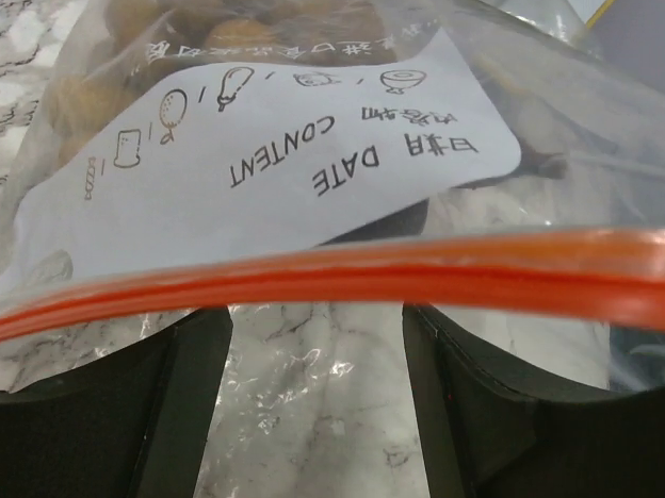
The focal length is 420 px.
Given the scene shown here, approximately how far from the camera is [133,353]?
0.304 feet

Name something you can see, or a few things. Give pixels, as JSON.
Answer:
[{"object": "orange-red zip strip", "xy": [342, 269]}]

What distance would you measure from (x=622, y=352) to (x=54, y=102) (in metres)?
0.375

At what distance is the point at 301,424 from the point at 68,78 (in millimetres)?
172

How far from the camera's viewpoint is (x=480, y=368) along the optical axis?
3.25 inches

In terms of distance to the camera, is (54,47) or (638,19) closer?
(54,47)

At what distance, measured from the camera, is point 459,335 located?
0.104 metres

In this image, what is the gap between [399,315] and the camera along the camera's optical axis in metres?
0.215

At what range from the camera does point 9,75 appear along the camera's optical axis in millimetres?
176

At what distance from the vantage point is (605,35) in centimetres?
47.6

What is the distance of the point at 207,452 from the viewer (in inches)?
5.49

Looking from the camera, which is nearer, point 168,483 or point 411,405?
point 168,483

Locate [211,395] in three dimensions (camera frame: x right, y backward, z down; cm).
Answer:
(-3.6, -12.5, 4.4)

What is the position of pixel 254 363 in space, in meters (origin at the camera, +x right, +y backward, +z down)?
(-0.031, -0.164, 0.045)

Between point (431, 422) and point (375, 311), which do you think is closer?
point (431, 422)

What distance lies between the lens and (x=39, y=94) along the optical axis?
0.586ft

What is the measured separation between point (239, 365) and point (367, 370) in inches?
2.33
